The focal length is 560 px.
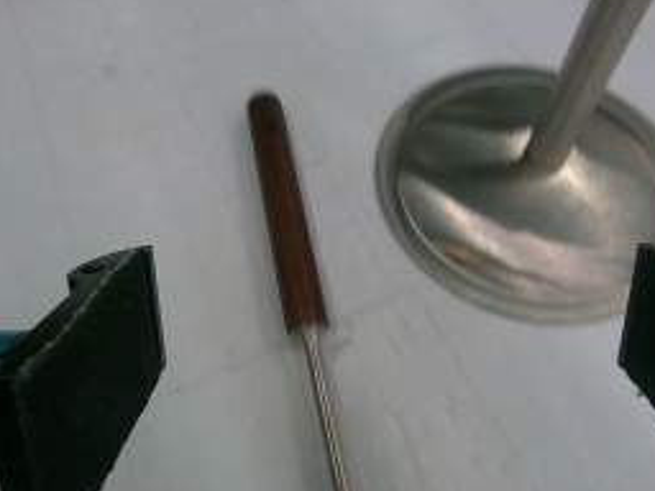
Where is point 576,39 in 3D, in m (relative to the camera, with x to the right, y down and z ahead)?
(0.089, -0.073, 0.197)

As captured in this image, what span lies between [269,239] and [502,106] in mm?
139

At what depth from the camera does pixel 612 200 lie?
9.69 inches

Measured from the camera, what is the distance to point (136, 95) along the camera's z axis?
0.960 ft

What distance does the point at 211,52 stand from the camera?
31.0 centimetres

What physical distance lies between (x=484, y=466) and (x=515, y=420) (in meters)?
0.021

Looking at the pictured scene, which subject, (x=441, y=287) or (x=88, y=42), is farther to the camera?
(x=88, y=42)

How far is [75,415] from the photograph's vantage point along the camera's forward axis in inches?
2.78

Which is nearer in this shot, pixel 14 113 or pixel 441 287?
pixel 441 287

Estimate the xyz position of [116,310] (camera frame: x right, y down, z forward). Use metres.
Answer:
(-0.031, 0.010, 0.083)

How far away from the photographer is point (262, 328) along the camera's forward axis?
0.738ft

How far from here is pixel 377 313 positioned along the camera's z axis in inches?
8.98

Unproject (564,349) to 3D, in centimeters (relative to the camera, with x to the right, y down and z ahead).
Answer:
(9.4, 4.1, 22.0)

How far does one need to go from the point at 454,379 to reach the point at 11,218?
207 mm

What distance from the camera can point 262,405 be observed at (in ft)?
0.686

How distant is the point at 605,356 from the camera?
8.58 inches

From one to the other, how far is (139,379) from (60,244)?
0.182 meters

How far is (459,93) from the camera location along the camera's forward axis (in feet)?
0.942

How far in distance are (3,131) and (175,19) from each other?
0.114 metres

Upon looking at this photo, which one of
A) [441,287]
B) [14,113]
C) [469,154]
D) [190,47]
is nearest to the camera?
[441,287]

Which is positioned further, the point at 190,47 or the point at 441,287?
the point at 190,47

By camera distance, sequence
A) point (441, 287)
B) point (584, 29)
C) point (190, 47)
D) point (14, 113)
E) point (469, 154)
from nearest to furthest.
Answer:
point (584, 29), point (441, 287), point (469, 154), point (14, 113), point (190, 47)

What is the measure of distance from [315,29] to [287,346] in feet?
0.625
